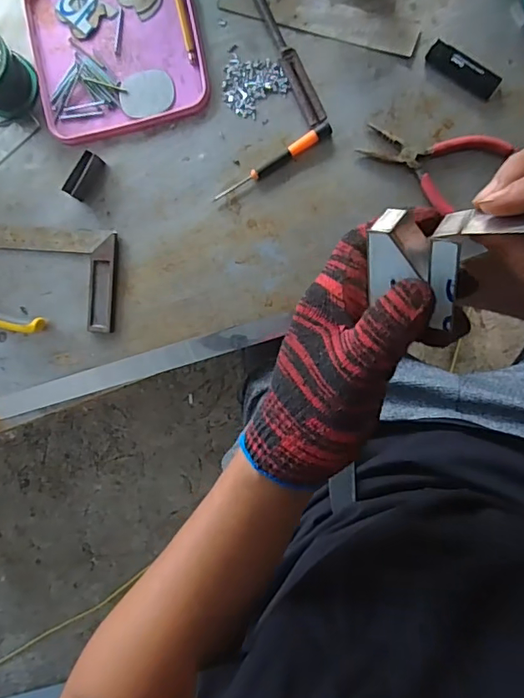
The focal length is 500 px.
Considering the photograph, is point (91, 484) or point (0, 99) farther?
point (91, 484)

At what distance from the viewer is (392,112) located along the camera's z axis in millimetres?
524

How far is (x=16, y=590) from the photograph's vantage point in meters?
1.42

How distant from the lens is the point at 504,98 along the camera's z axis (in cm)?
51.6

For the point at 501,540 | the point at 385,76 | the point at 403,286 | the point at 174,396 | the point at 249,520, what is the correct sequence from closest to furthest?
the point at 403,286 < the point at 249,520 < the point at 501,540 < the point at 385,76 < the point at 174,396

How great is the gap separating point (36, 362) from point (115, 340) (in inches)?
3.89

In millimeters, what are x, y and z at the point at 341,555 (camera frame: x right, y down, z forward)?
(55, 144, 361)

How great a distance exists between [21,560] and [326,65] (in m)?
1.45

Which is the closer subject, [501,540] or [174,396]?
[501,540]

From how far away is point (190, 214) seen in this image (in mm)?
546

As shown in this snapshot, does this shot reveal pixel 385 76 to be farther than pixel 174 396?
No

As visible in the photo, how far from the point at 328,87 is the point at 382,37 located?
0.252ft

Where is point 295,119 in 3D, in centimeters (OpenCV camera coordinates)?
(3.6, -24.7, 53.0)

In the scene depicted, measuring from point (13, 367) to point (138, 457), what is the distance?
2.734 feet

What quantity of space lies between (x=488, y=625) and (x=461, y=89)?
1.602 feet

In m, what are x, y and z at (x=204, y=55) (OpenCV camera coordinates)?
(-0.063, -0.322, 0.533)

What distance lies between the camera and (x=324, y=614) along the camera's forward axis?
0.32 metres

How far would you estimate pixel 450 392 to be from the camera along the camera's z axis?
1.724 ft

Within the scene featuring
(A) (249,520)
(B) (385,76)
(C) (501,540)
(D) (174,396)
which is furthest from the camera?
(D) (174,396)

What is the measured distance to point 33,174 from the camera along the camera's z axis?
566 millimetres

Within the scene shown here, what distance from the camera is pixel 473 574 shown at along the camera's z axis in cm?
33.9

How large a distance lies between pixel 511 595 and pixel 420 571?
5.4 cm

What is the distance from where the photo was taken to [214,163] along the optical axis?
54.2 centimetres
